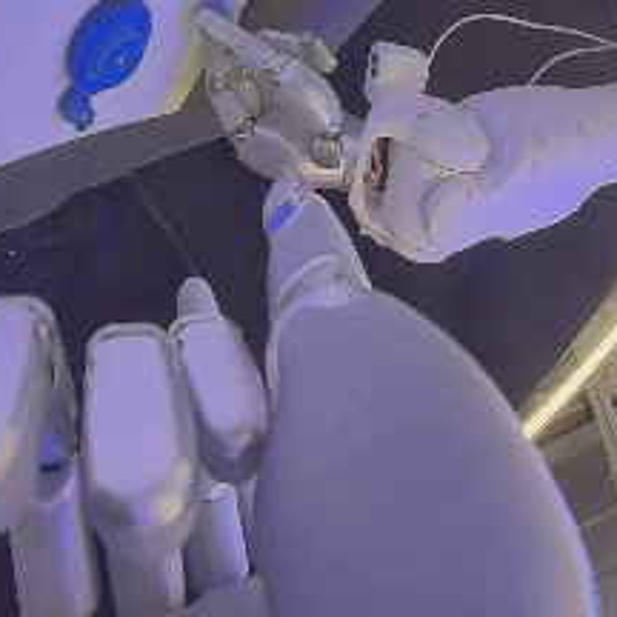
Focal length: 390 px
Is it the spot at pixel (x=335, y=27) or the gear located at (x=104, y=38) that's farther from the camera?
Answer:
the spot at pixel (x=335, y=27)
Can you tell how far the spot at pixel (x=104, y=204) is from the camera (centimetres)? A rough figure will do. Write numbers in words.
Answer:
eighty-seven centimetres
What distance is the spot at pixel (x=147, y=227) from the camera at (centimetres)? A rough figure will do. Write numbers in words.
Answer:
ninety-four centimetres
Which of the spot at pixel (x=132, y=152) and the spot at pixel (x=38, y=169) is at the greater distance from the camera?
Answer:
the spot at pixel (x=132, y=152)
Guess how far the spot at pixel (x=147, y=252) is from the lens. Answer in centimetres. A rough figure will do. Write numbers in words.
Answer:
ninety-two centimetres
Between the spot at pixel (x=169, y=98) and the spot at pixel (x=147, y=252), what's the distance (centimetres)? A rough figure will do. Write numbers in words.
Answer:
sixty-three centimetres
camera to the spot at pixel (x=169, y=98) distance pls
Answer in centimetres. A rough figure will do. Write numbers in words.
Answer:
thirty-six centimetres
